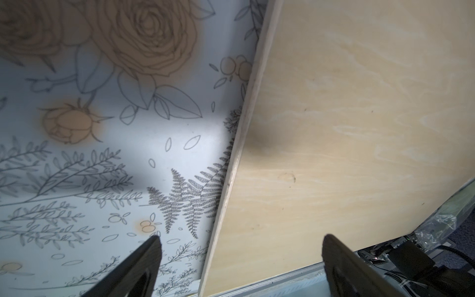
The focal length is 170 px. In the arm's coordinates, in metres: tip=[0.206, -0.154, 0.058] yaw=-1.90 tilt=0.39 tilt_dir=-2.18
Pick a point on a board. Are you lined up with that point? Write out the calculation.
Board: at (352, 156)
Going straight down, the gripper lands at: (223, 198)
Offset right in the picture ≈ 0.117 m
Offset up in the picture ≈ 0.007 m
Picture right, in the arm's axes = (cos(yaw), sin(yaw)) = (cos(-1.90), sin(-1.90)) = (-0.323, -0.946)
Picture up, in the arm's axes = (-sin(yaw), cos(yaw)) = (0.946, -0.323)
Move = offset right * picture right + offset up * picture up = 0.117 * (-0.323, -0.946) + 0.007 * (0.946, -0.323) = (-0.031, -0.113) m
Goal = tip + move = (0.206, -0.154) + (-0.031, -0.113) = (0.175, -0.267) m
Length of the move = sqrt((-0.031)^2 + (-0.113)^2) = 0.117 m
Lined up (within 0.02 m)? 0.117 >= 0.02, so no
